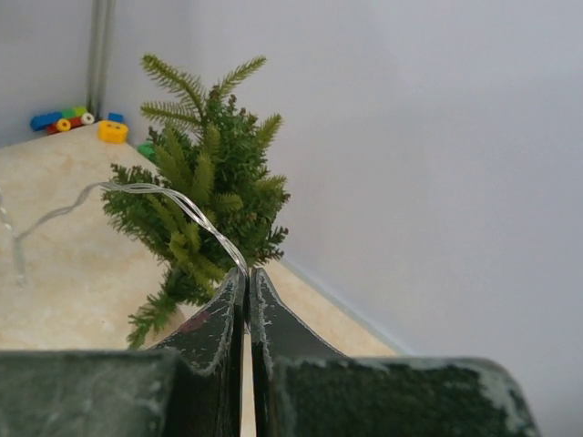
Operator: which of the surface at (x=145, y=96) and the surface at (x=212, y=43) does the camera see from farther away
Tell me briefly.
Robot: The surface at (x=145, y=96) is the more distant one.
Operator: Find the depth of the surface at (x=239, y=220). A rough figure will do. Tell me briefly.
Robot: The surface at (x=239, y=220) sits about 36 centimeters away.
Operator: Tell me which of the surface at (x=138, y=331) and the surface at (x=363, y=125) sits nearer to the lens. Tell me briefly.
Robot: the surface at (x=138, y=331)
Operator: Is the surface at (x=336, y=117) in excess of 100 centimeters from the lens?
Robot: no
Operator: Work out how far the surface at (x=138, y=331) is from the surface at (x=432, y=316). A rough figure will do. Tell me briefly.
Robot: ~55 centimeters
Operator: What's the camera's distance to the surface at (x=432, y=316)? A rough figure will do. Tell me briefly.
Robot: The depth is 75 centimeters.
